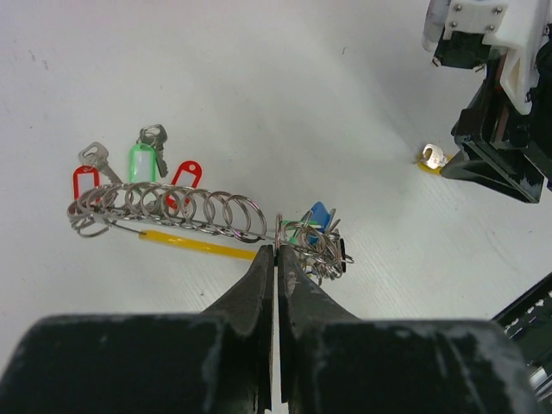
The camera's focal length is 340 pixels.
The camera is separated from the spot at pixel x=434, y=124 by 35 centimeters.
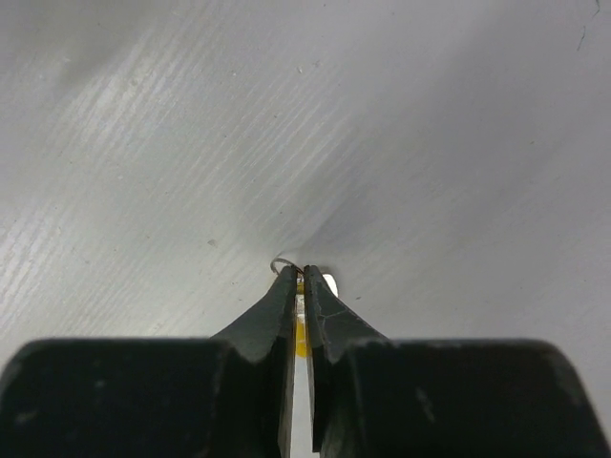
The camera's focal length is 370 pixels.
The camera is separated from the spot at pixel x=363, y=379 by 3 centimeters.
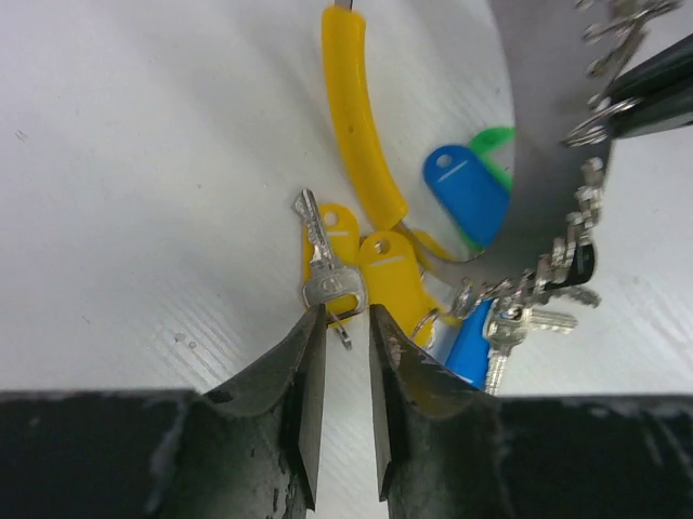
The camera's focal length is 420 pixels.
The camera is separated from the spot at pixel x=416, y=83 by 17 centimeters.
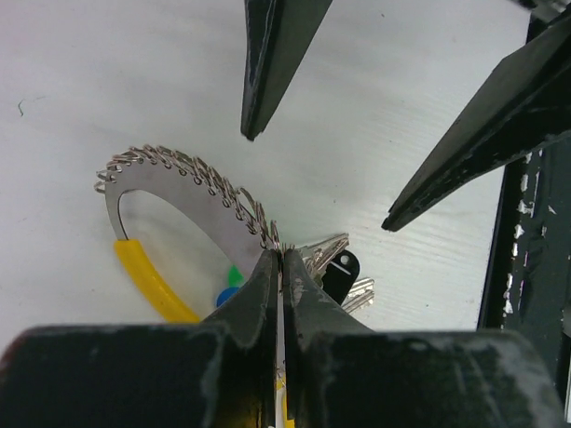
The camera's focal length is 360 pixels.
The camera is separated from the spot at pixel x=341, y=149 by 23 centimeters.
